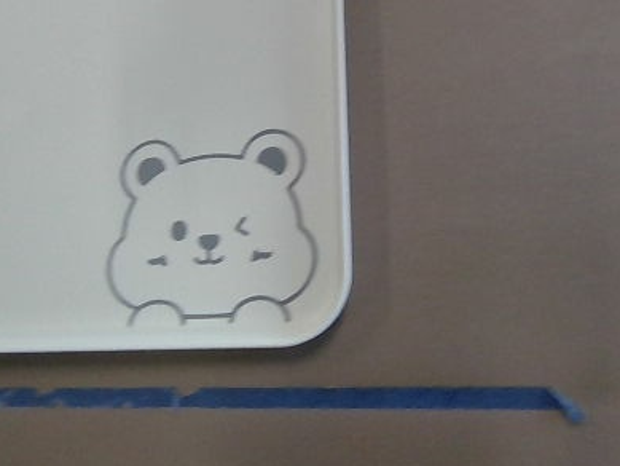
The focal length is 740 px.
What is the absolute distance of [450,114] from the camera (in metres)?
0.368

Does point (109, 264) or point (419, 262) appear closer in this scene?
point (419, 262)

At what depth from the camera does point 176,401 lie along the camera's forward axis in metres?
0.378

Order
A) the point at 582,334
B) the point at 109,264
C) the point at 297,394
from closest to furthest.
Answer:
the point at 582,334, the point at 297,394, the point at 109,264

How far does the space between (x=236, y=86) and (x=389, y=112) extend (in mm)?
85

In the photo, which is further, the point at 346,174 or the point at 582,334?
the point at 346,174

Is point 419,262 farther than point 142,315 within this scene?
No

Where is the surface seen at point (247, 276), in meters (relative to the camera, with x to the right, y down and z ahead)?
(-0.032, 0.022, 0.378)

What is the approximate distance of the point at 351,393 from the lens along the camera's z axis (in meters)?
0.360

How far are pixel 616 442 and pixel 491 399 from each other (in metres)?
0.055

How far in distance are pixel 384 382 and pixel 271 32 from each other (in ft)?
0.628

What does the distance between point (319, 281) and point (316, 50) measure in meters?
0.123

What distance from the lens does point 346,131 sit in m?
0.376

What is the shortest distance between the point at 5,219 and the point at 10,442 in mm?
120

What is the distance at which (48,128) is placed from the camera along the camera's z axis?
0.416 meters

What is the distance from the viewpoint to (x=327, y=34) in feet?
1.270

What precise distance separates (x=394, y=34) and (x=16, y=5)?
23.0 cm

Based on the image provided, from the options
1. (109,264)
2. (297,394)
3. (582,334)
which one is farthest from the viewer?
(109,264)

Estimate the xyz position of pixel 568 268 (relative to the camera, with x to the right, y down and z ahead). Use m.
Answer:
(0.120, 0.016, 0.347)

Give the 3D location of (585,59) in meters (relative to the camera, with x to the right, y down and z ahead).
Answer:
(0.135, -0.085, 0.358)

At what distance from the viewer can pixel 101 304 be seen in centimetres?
39.3

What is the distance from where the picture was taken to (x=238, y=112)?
0.392 metres

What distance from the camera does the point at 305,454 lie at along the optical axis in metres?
0.361
